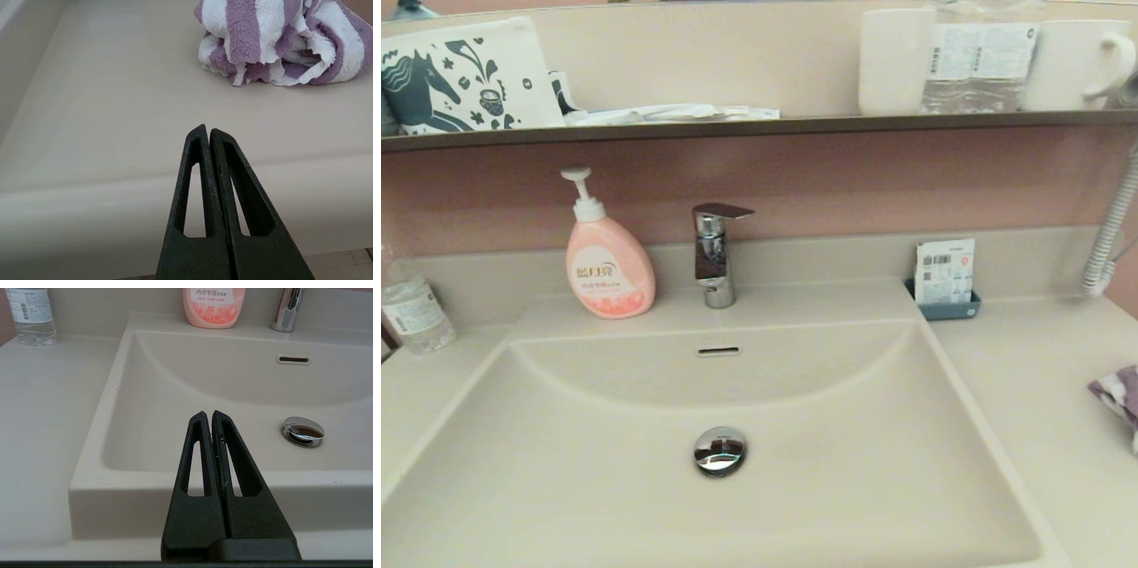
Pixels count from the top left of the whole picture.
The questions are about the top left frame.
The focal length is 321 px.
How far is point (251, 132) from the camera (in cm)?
23.0
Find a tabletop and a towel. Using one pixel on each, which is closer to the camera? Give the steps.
Tabletop: pixel (117, 94), depth ≈ 27.1 cm
Towel: pixel (281, 30), depth ≈ 24.1 cm
Depths: 24.1 < 27.1
Closer: towel
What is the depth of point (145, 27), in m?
0.355
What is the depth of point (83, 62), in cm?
30.9
